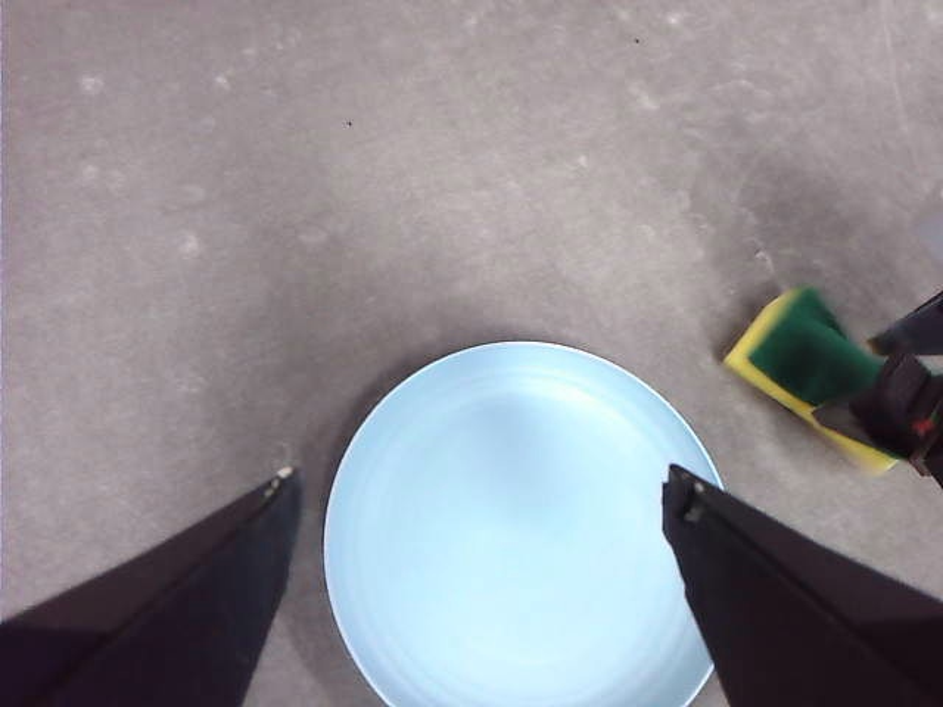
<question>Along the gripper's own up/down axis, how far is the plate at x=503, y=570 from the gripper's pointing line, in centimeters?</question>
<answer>down 14.9 centimeters</answer>
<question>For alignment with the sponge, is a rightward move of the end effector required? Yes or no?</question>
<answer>yes</answer>
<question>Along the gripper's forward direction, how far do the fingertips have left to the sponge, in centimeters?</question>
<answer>25.4 centimeters</answer>
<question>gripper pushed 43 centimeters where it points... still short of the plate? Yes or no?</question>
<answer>no</answer>
